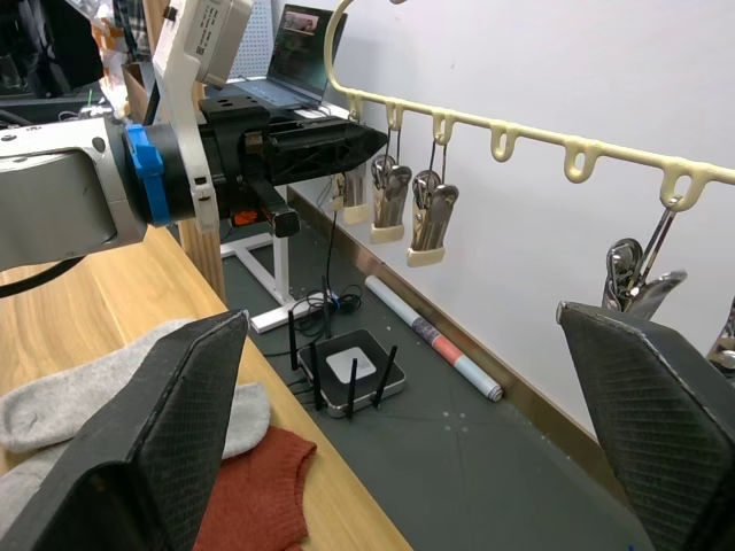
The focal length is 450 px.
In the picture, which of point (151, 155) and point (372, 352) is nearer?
point (151, 155)

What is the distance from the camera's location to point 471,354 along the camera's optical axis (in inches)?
50.17

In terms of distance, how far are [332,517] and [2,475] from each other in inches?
9.05

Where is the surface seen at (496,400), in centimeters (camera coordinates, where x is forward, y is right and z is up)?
(118.2, 34.3, -33.9)

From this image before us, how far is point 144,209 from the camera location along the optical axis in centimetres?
23.0

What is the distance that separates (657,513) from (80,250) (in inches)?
9.62

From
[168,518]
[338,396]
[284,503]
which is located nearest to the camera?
[168,518]

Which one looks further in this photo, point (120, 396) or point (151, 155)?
point (151, 155)

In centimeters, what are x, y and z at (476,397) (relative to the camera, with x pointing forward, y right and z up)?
(119.3, 29.0, -33.6)

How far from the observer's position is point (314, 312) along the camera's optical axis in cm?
139.2

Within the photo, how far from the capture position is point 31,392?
36.4cm

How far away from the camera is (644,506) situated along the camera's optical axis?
74 mm

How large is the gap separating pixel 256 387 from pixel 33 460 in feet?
0.54

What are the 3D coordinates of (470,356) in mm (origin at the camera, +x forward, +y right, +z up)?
(1280, 294, -241)

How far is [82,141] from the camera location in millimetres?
205

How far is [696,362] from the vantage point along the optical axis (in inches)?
2.78

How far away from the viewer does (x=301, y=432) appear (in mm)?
363

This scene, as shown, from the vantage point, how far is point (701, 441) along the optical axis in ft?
0.20

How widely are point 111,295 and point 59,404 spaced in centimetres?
15.7

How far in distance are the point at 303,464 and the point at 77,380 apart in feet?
0.69

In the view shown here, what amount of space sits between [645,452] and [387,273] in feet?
4.82

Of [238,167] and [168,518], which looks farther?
[238,167]

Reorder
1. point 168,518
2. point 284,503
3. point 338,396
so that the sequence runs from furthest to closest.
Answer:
point 338,396 → point 284,503 → point 168,518
